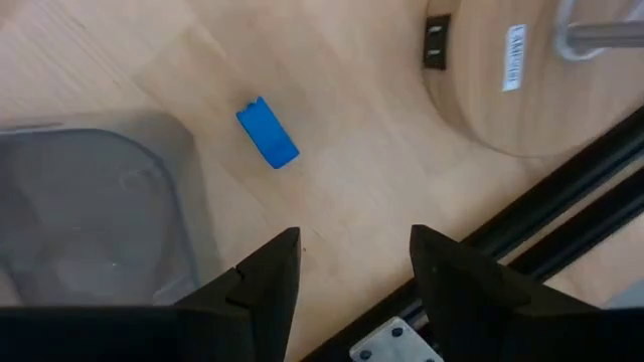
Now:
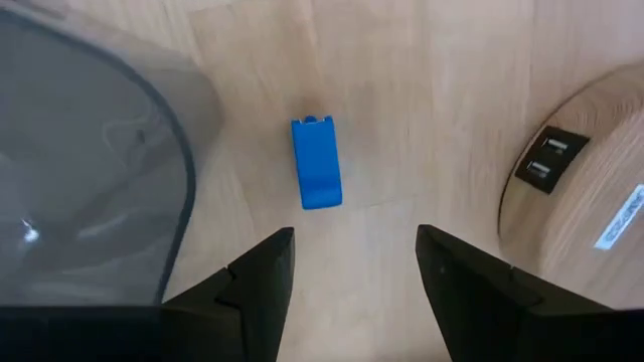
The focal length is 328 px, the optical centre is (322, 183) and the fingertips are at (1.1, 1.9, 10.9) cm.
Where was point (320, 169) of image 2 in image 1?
[272, 137]
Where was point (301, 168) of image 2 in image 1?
[258, 143]
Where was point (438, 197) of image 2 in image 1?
[376, 114]
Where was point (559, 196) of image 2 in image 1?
[452, 68]
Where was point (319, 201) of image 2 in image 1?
[282, 159]
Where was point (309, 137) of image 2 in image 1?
[253, 119]
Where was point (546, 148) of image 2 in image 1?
[431, 36]
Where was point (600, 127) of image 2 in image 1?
[454, 1]
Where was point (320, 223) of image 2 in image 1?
[295, 173]
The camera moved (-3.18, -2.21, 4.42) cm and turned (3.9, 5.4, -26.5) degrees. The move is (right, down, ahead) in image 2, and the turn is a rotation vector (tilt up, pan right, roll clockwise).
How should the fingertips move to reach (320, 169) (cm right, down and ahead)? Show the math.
In image 1: (272, 137)
Lens distortion: small
Without the rotation = (272, 137) rotated by (-3.9, -5.4, 26.5) degrees = (263, 134)
Parallax in x = 263 − 320 = -57 px
Pixels from centre = 263 − 322 = -59 px
Depth = (focal length × move right − pixels from centre × move ahead) ÷ parallax = (328 × (-3.18) − (-59) × 4.42) ÷ (-57) = (-1043.04 − (-260.78)) ÷ (-57) = -782.26 ÷ (-57) = 13.7 cm
Right of the camera = (x − centre x) × depth ÷ focal length = (320 − 322) × 13.7 ÷ 328 = -0.1 cm
Down from the camera = (y − centre y) × depth ÷ focal length = (169 − 183) × 13.7 ÷ 328 = -0.6 cm
From the fingertips = (right, down, depth) − fingertips = (-0.1, -0.6, 13.7) − (1.1, 1.9, 10.9) = (-1.2, -2.5, 2.8) cm
Would the fingertips close on that exact spot? no
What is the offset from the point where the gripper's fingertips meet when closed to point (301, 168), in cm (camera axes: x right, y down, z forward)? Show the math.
In image 1: (258, 143)
Lens distortion: small
Without the rotation = (258, 143) rotated by (-3.9, -5.4, 26.5) degrees = (247, 133)
Parallax in x = 247 − 301 = -54 px
Pixels from centre = 247 − 322 = -75 px
Depth = (focal length × move right − pixels from centre × move ahead) ÷ parallax = (328 × (-3.18) − (-75) × 4.42) ÷ (-54) = (-1043.04 − (-331.5)) ÷ (-54) = -711.54 ÷ (-54) = 13.2 cm
Right of the camera = (x − centre x) × depth ÷ focal length = (301 − 322) × 13.2 ÷ 328 = -0.8 cm
Down from the camera = (y − centre y) × depth ÷ focal length = (168 − 183) × 13.2 ÷ 328 = -0.6 cm
From the fingertips = (right, down, depth) − fingertips = (-0.8, -0.6, 13.2) − (1.1, 1.9, 10.9) = (-1.9, -2.5, 2.3) cm
Would the fingertips close on that exact spot? no
